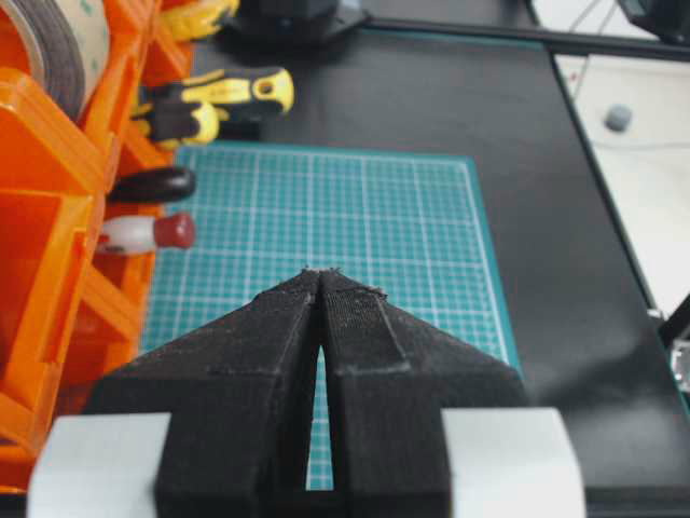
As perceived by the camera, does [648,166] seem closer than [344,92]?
No

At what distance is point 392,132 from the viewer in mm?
688

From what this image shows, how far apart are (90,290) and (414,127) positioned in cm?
46.2

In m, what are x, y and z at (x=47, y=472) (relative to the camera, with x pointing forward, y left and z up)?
(0.066, 0.027, -0.021)

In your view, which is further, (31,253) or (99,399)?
(31,253)

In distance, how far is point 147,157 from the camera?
1.294 ft

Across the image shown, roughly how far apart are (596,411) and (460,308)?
0.12 meters

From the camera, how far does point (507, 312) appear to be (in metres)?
0.55

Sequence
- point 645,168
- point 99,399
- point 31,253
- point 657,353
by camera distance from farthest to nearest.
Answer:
1. point 645,168
2. point 657,353
3. point 31,253
4. point 99,399

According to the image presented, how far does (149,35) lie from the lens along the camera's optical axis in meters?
0.34

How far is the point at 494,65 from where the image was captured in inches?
31.10

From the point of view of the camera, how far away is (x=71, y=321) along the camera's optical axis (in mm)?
229

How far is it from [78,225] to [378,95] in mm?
527

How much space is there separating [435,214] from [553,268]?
112 millimetres

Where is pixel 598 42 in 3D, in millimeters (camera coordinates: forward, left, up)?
(839, -327, 261)

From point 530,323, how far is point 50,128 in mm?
413

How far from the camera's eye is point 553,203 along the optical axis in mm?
647

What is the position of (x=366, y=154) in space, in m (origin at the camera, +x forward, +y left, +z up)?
(0.656, -0.032, 0.096)

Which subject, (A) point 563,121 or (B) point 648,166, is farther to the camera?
(B) point 648,166

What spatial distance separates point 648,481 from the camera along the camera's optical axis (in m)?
0.47

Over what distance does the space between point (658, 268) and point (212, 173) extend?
4.433ft

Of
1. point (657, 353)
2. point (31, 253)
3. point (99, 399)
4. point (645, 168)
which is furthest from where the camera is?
point (645, 168)

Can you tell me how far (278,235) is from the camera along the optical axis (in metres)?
0.57
